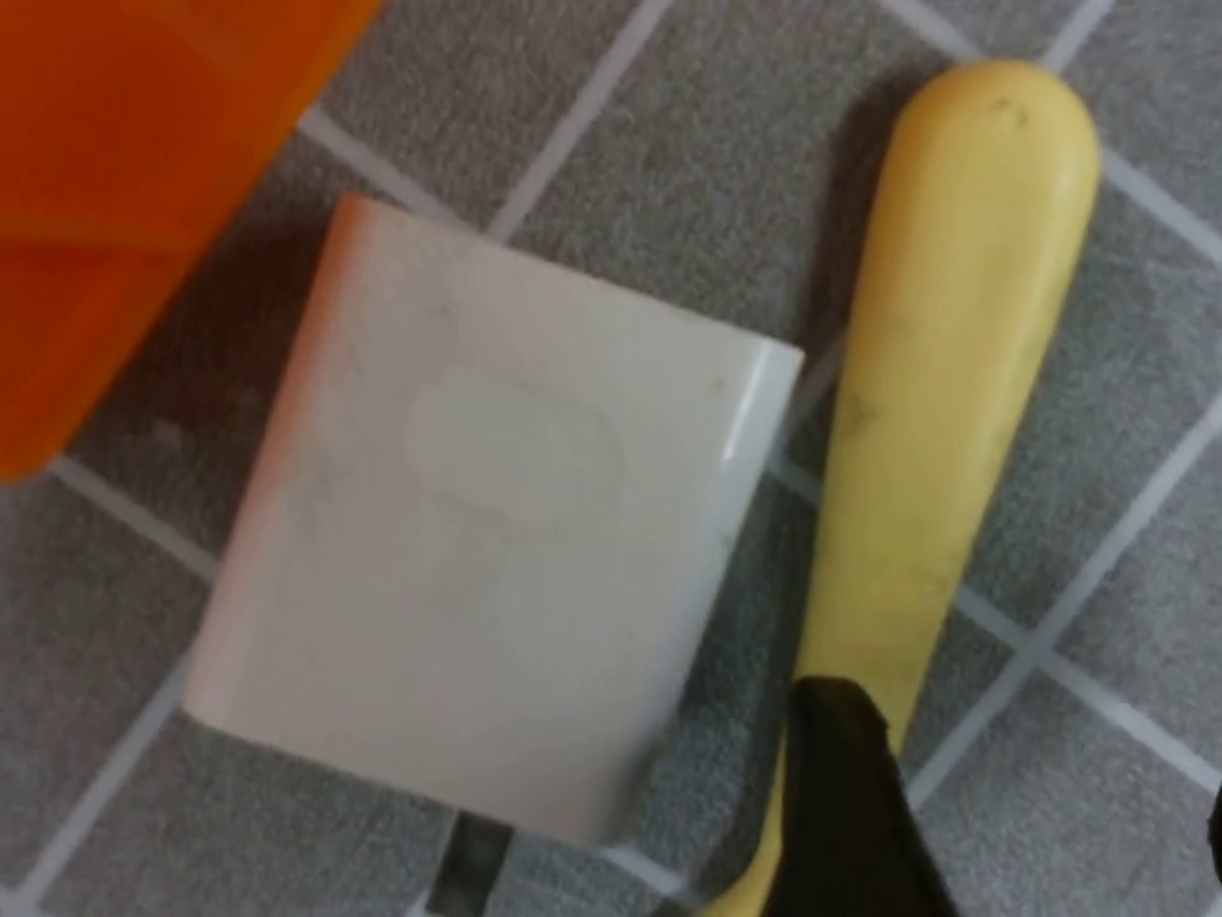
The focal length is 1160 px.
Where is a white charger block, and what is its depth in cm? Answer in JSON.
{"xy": [497, 516], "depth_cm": 10.4}
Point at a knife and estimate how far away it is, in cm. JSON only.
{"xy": [936, 383], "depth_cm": 12.1}
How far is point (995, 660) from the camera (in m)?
0.14
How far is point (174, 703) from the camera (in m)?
0.13
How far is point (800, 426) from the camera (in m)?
0.13
